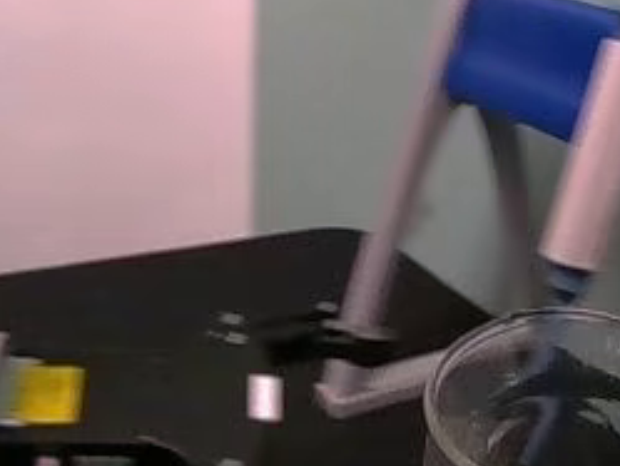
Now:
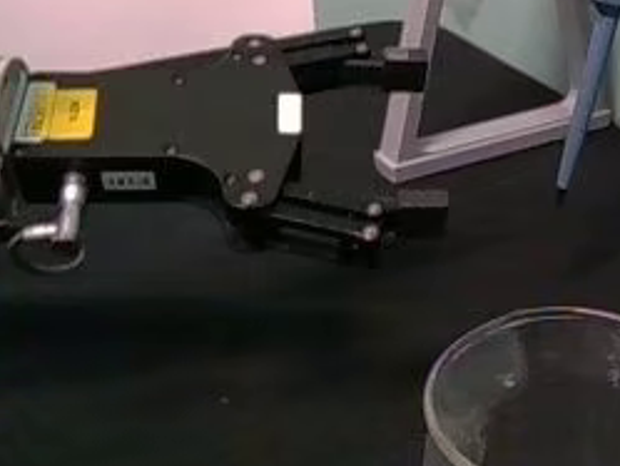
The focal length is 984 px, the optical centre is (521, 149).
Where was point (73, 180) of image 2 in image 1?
[48, 465]
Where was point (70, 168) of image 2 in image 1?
[47, 452]
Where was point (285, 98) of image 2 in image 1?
[258, 379]
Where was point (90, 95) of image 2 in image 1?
[73, 376]
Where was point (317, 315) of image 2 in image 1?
out of view
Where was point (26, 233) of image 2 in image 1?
out of view
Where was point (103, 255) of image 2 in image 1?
out of view
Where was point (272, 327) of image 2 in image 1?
out of view
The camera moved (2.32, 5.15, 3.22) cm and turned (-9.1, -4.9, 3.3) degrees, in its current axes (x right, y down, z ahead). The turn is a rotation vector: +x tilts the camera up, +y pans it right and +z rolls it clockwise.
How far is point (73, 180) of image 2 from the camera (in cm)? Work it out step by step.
Same point in image 1: (48, 465)
Lens distortion: small
With the camera's turn undone = (48, 465) rotated by (9.1, 4.9, -3.3) degrees = (176, 314)
Shift in y = 314 − 180 = 134 px
Pixels from centre = 314 − 149 = 165 px
Depth = (focal length × move down − pixels from centre × move ahead) ÷ shift = (984 × 5.15 − 165 × 3.22) ÷ 134 = (5067.6 − 531.3) ÷ 134 = 4536.3 ÷ 134 = 33.9 cm
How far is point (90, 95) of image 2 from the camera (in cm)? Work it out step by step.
Same point in image 1: (73, 376)
Lens distortion: small
With the camera's turn undone = (73, 376) rotated by (9.1, 4.9, -3.3) degrees = (189, 233)
Shift in y = 233 − 95 = 138 px
Pixels from centre = 233 − 149 = 84 px
Depth = (focal length × move down − pixels from centre × move ahead) ÷ shift = (984 × 5.15 − 84 × 3.22) ÷ 138 = (5067.6 − 270.48) ÷ 138 = 4797.12 ÷ 138 = 34.8 cm
